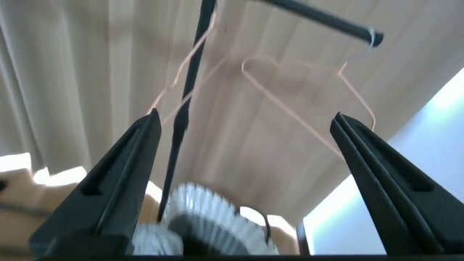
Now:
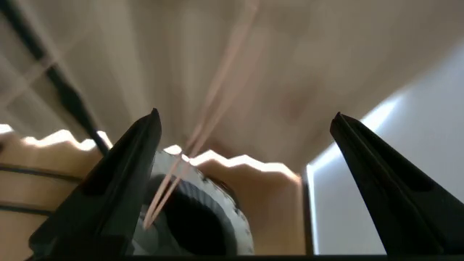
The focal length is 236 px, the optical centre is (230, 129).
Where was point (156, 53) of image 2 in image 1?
[204, 100]
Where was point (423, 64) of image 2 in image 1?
[389, 125]
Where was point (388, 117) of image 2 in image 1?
hidden
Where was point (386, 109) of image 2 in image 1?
hidden
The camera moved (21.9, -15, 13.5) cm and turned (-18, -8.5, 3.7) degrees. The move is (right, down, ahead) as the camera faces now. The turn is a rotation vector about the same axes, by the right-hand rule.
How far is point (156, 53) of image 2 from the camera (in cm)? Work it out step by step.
Same point in image 1: (204, 100)
Lens distortion: small
Without the rotation = (204, 100) rotated by (18, 8.5, -3.7) degrees = (234, 20)
Parallax in x = 234 − 156 = 78 px
Pixels from centre = 234 − 230 = 4 px
Depth = (focal length × move right − pixels from centre × move ahead) ÷ parallax = (236 × 21.9 − 4 × 13.5) ÷ 78 = (5168.4 − 54) ÷ 78 = 5114.4 ÷ 78 = 65.6 cm
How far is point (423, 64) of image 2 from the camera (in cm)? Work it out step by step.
Same point in image 1: (389, 125)
Lens distortion: small
Without the rotation = (389, 125) rotated by (18, 8.5, -3.7) degrees = (457, 28)
Parallax in y = 28 − 64 = -36 px
Pixels from centre = 28 − 129 = -101 px
Depth = (focal length × move down − pixels from centre × move ahead) ÷ parallax = (236 × (-15) − (-101) × 13.5) ÷ (-36) = (-3540 − (-1363.5)) ÷ (-36) = -2176.5 ÷ (-36) = 60.5 cm
